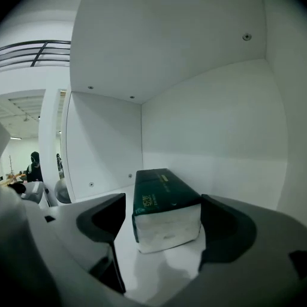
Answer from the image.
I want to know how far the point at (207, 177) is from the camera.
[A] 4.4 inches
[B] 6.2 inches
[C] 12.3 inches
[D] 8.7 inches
[B]

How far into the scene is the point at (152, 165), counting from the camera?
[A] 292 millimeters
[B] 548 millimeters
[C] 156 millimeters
[A]

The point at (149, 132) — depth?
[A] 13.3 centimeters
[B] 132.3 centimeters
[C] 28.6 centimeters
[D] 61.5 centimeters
[C]

